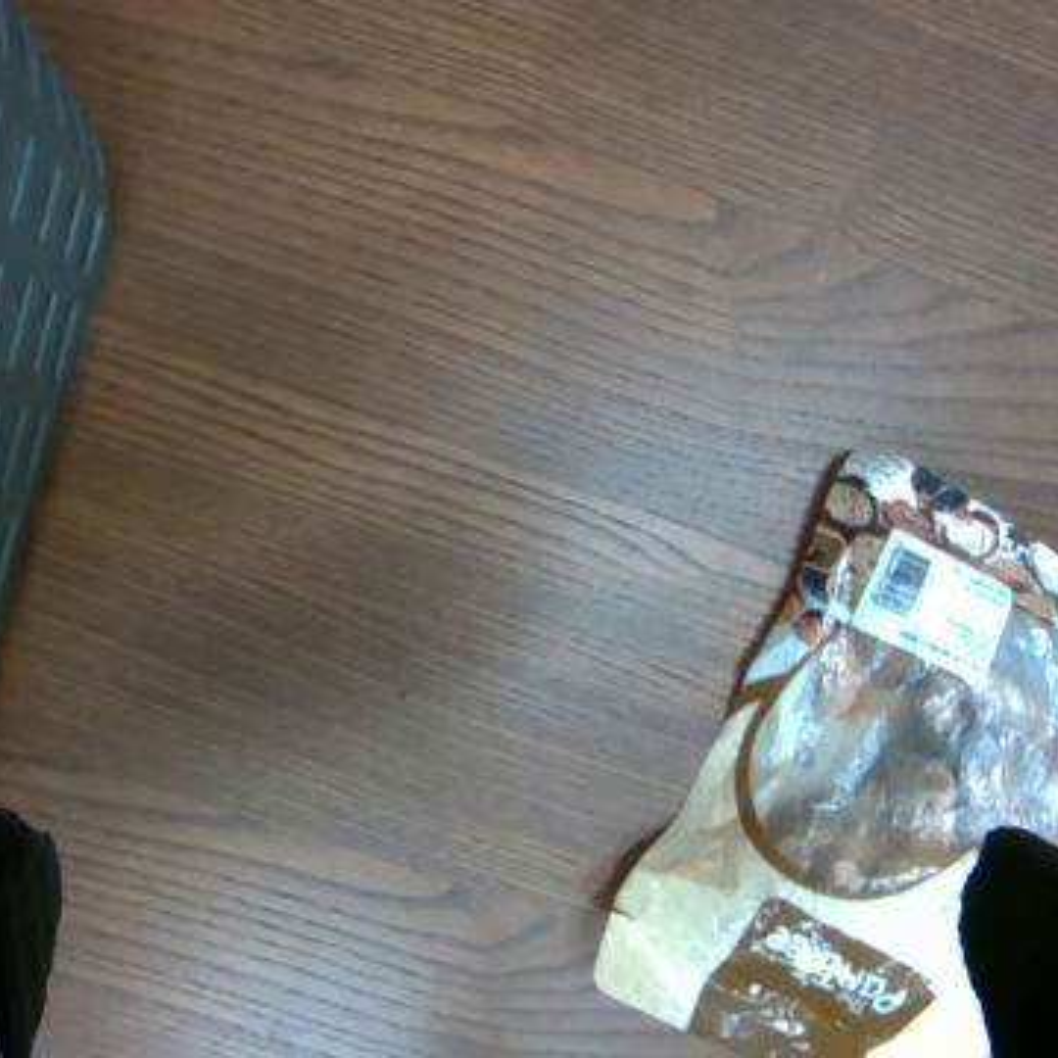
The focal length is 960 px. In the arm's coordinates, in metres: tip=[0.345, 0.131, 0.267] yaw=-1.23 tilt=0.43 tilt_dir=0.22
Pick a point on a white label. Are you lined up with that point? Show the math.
White label: pixel (933, 606)
Where the gripper would land: (461, 597)
Offset right in the picture ≈ 0.171 m
Offset up in the picture ≈ 0.002 m
Picture right, in the arm's axes = (cos(yaw), sin(yaw)) = (cos(-1.23), sin(-1.23)) = (0.334, -0.942)
Picture up, in the arm's axes = (-sin(yaw), cos(yaw)) = (0.942, 0.334)
Move = offset right * picture right + offset up * picture up = 0.171 * (0.334, -0.942) + 0.002 * (0.942, 0.334) = (0.059, -0.160) m
New position = tip + move = (0.345, 0.131) + (0.059, -0.160) = (0.404, -0.029) m
Length of the move = sqrt(0.059^2 + (-0.160)^2) = 0.171 m
Lined up (within 0.02 m)? 0.171 >= 0.02, so no
